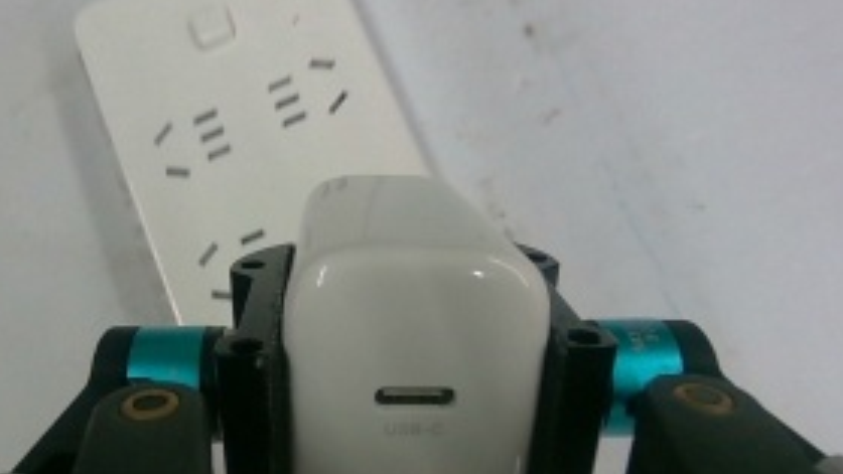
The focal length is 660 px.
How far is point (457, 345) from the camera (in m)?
0.084
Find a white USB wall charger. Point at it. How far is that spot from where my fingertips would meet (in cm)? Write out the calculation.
Where the fingertips would meet: at (385, 385), depth ≈ 11.2 cm
White USB wall charger: at (418, 297), depth ≈ 8.2 cm
Forward = object depth − fingertip depth = 8.2 − 11.2 = -3.0 cm
Right of the fingertips ≈ 0.2 cm
Down from the fingertips ≈ -1.3 cm
Total distance = √(forward² + right² + down²) = √((-3.0)² + 0.2² + (-1.3)²) = 3.3 cm
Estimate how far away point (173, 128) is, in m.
0.202
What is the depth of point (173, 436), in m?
0.072
